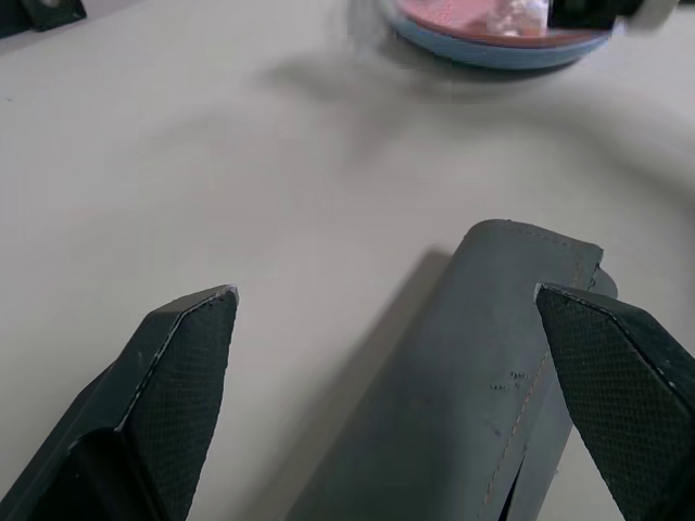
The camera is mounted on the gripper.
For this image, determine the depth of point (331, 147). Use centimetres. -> Depth: 24.5 centimetres.
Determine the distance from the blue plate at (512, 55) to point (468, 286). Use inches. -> The distance is about 8.1 inches.
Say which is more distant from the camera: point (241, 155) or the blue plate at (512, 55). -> Farther: the blue plate at (512, 55)
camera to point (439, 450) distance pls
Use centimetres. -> 11.4 centimetres or so.
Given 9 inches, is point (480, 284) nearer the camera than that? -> yep
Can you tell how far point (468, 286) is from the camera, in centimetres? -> Close to 15.0 centimetres.
